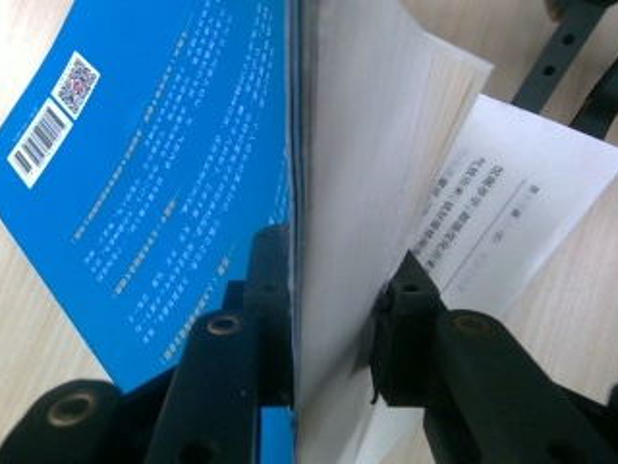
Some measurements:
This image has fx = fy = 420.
Guess how far pixel x=140, y=176 is from the lens. (in mm) Just the number. Answer: 229
Check: pixel x=580, y=86 nearer than 400 millimeters to camera? (Y/N) Answer: Y
Can you measure pixel x=112, y=273 to pixel x=140, y=176, in mm? Just the number. Answer: 56
Depth estimate for pixel x=566, y=144, please. (in mm) Just the number. Answer: 144
Range to pixel x=39, y=343, in mm? Just the number. Answer: 226
How far off is pixel x=112, y=273 from whoever took this picture, in mm? Just the number. Answer: 222
